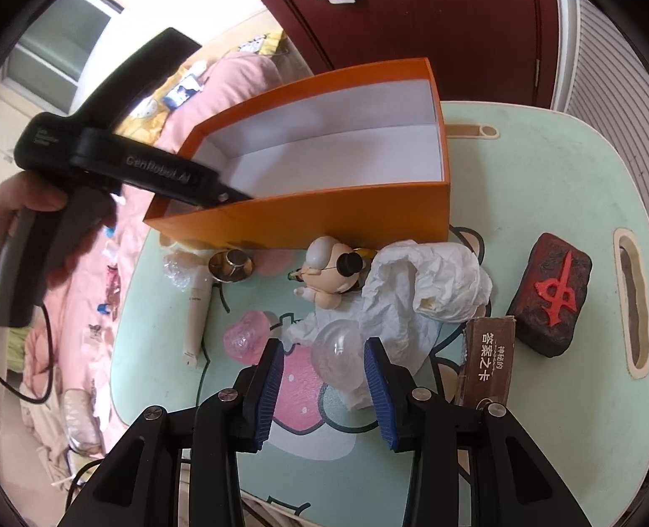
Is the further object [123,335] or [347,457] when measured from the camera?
[123,335]

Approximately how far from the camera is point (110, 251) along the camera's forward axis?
477 millimetres

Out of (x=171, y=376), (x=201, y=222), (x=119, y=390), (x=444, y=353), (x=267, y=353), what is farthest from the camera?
(x=119, y=390)

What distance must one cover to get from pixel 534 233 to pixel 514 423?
12.4 centimetres

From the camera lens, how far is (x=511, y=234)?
0.422ft

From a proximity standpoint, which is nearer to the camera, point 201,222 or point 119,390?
point 201,222

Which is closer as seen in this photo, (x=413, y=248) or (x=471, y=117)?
(x=413, y=248)

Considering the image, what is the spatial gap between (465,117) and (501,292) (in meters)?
0.161

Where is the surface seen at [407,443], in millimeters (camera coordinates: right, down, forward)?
(24, 51, 57)

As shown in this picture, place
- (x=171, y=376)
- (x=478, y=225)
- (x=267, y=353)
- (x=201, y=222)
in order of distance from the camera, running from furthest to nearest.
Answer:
(x=171, y=376) → (x=201, y=222) → (x=478, y=225) → (x=267, y=353)

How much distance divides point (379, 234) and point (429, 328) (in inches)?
2.28

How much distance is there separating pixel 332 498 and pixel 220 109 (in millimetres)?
646

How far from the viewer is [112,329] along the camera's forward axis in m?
0.411

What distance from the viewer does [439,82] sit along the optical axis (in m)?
0.611

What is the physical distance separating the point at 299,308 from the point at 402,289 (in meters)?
0.072

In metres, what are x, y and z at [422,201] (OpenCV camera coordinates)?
(0.042, -0.027, 0.102)

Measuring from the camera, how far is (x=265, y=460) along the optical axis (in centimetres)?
13.0

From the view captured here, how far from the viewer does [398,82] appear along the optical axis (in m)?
0.154

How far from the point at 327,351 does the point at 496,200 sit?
0.145 meters

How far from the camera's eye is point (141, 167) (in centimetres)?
9.8

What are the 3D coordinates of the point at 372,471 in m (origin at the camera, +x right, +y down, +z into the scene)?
(0.027, 0.113, 0.106)

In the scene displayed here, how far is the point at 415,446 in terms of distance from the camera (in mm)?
57

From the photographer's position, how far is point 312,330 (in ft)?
0.493
